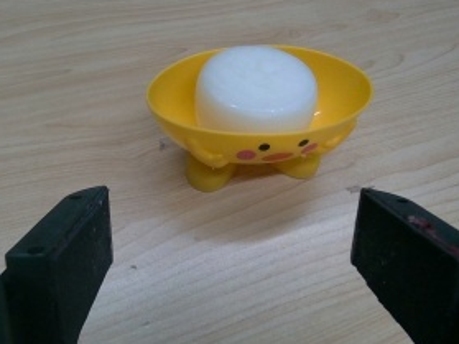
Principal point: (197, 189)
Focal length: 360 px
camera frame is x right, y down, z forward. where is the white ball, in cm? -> 3.0, -4.9, 18.1
